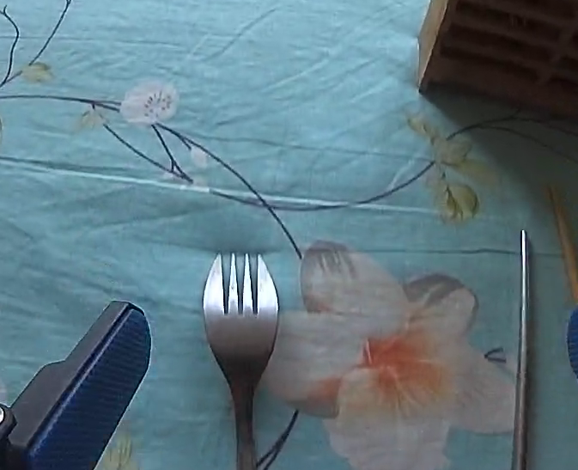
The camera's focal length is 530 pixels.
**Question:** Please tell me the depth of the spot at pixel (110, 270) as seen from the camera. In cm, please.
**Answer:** Approximately 22.7 cm.

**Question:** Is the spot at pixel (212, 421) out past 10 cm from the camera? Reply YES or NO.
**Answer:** YES.

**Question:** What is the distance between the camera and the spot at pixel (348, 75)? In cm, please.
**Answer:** Approximately 31.4 cm.

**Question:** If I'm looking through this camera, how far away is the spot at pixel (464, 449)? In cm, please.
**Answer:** Approximately 20.0 cm.

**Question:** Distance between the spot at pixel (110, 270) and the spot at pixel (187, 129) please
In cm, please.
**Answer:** Approximately 8.9 cm.

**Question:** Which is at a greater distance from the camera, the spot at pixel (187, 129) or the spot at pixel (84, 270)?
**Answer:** The spot at pixel (187, 129).

